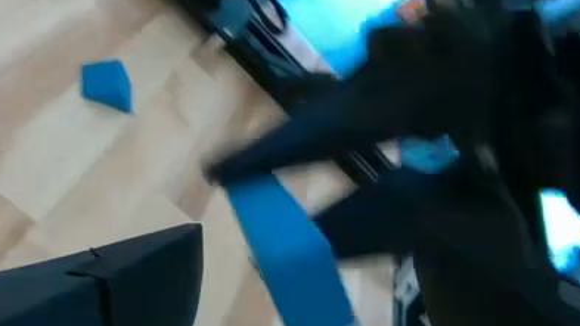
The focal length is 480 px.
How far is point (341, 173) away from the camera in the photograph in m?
0.536

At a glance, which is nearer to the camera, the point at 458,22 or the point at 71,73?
the point at 458,22

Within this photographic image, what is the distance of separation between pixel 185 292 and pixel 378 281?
1.464 feet

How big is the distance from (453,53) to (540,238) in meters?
0.072

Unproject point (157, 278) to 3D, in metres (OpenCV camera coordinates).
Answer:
(-0.022, 0.019, 0.078)

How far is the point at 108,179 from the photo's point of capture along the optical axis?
0.313 meters

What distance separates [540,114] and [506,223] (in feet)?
0.111

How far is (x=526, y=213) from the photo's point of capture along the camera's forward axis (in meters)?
0.157

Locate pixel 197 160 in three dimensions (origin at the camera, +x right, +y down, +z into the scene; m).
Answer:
(-0.076, -0.002, 0.387)

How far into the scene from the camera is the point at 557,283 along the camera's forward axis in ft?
0.245

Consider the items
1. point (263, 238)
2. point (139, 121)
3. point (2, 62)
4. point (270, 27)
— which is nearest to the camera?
point (263, 238)

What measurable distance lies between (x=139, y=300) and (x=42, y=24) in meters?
0.330

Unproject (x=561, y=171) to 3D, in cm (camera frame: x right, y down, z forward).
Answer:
(8.1, 0.3, 14.6)

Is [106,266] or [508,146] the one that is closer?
[106,266]

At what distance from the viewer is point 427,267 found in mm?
98

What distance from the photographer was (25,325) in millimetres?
45

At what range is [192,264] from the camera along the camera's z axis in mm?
94

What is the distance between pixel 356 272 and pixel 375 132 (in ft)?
1.242

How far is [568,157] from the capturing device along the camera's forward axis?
14.4cm

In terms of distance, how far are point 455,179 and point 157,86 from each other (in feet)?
0.967

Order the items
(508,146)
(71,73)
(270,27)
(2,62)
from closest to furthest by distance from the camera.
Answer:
1. (508,146)
2. (2,62)
3. (71,73)
4. (270,27)

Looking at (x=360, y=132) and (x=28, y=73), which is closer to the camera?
(x=360, y=132)

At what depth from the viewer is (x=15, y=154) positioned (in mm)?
272
